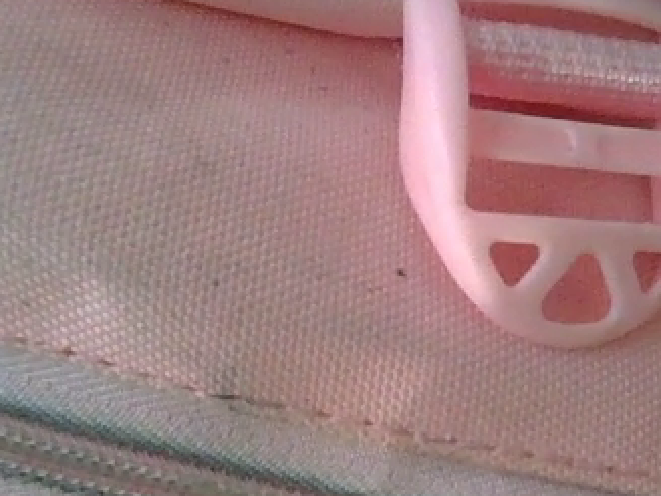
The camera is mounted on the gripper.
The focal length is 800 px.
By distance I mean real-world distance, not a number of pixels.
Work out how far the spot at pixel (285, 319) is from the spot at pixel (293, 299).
Around 2 mm.
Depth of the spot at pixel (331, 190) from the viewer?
Its depth is about 84 mm.
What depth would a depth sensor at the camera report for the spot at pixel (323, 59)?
About 91 mm from the camera.
